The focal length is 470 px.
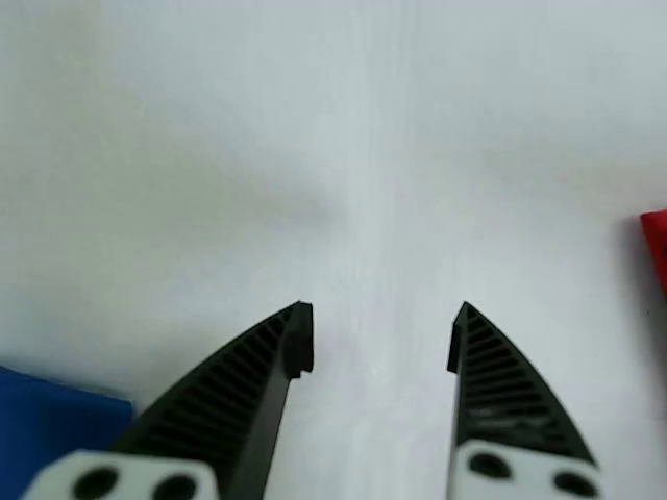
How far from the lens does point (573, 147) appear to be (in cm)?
16.4

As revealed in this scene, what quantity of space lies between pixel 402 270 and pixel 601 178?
0.248 feet

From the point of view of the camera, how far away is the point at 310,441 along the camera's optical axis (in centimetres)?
19.2

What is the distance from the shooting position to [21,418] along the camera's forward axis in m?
0.18

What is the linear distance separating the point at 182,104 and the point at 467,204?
111 mm

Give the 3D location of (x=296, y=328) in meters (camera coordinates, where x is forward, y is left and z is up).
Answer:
(0.116, 0.009, -0.019)

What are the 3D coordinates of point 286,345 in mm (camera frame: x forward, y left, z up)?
(112, 11, -22)

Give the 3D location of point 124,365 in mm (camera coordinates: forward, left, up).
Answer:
(194, 86, -47)

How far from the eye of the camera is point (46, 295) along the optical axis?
0.19 m

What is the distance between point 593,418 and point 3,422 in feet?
0.74

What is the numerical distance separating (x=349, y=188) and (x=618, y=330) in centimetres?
11.1

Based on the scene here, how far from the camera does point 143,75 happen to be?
0.17 meters

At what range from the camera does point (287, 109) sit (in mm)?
171

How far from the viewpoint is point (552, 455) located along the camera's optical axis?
0.08 meters

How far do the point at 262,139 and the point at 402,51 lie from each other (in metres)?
0.06

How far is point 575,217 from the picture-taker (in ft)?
0.55

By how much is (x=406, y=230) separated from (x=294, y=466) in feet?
0.35

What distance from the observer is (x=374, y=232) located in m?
0.18
